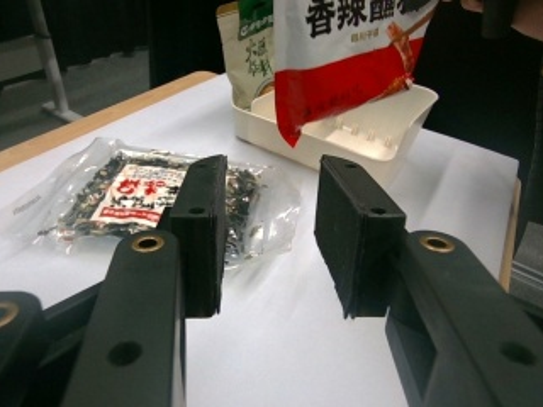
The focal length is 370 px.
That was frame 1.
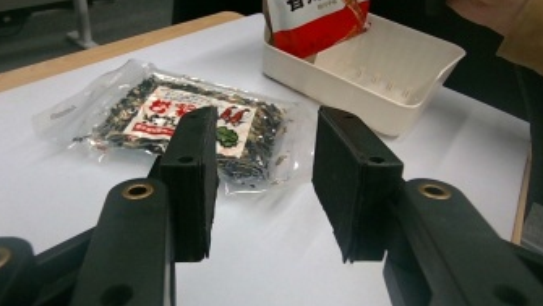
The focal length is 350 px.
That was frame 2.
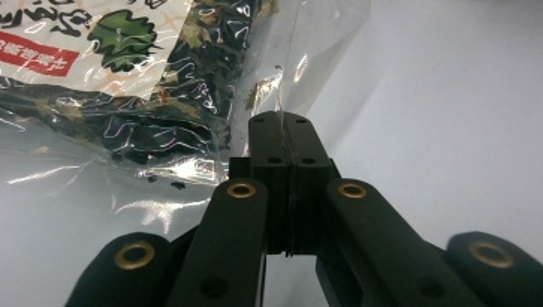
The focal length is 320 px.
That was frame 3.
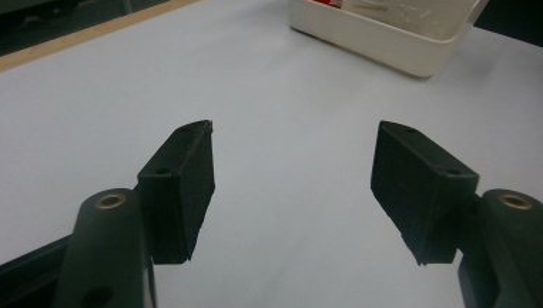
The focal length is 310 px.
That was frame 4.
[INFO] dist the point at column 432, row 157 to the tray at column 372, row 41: 13.0 inches
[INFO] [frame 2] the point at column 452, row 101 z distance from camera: 22.3 inches
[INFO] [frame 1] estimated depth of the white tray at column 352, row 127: 21.5 inches
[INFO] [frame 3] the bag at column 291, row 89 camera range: 5.6 inches
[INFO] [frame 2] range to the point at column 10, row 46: 65.3 inches
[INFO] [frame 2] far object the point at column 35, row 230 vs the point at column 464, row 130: the point at column 464, row 130
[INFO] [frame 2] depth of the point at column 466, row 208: 2.9 inches
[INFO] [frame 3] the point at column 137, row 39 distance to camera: 5.1 inches
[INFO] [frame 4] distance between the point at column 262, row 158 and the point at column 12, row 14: 82.2 inches
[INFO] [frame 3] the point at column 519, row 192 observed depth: 5.5 inches
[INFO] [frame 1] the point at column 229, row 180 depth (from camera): 16.3 inches
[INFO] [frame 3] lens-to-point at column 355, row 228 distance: 2.6 inches
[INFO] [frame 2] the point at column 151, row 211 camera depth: 2.7 inches
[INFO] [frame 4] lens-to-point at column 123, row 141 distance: 10.6 inches
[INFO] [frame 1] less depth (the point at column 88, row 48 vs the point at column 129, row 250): the point at column 129, row 250
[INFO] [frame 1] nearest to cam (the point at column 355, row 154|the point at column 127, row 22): the point at column 355, row 154
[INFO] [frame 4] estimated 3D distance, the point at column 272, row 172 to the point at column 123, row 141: 5.3 inches
